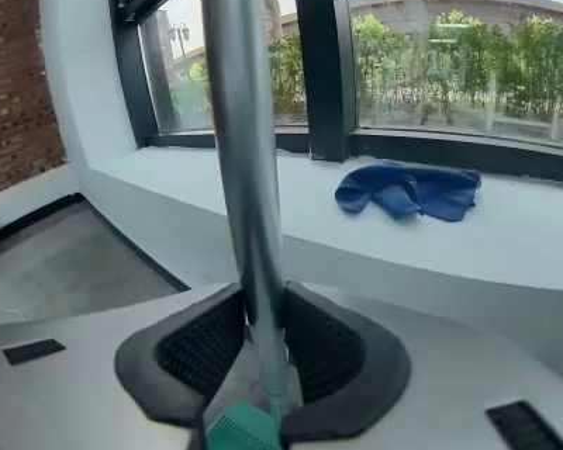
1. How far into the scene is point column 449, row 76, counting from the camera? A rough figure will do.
30 cm.
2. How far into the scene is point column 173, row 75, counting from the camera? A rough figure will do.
67 cm.
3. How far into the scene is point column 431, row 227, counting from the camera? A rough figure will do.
23 cm.
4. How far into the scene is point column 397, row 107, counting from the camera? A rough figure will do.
40 cm.
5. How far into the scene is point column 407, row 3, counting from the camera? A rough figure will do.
24 cm.
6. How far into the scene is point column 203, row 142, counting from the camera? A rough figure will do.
67 cm.
